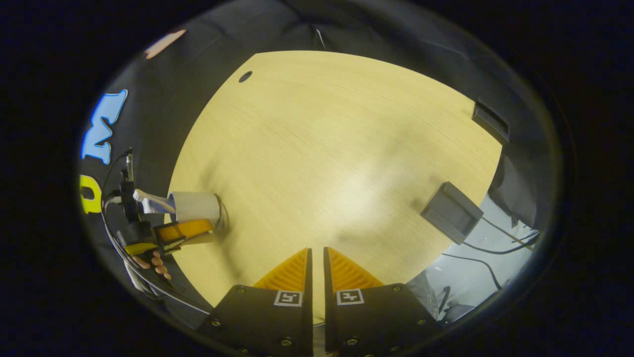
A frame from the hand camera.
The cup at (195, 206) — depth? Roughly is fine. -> Maybe 0.28 m.
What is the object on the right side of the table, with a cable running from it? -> It is a dark, box-shaped device with a cable.
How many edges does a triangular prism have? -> A triangular prism has nine edges.
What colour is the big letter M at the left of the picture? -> Light blue and white
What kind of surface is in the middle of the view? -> A light wood-look tabletop
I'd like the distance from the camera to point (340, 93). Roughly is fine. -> That's 0.25 m.
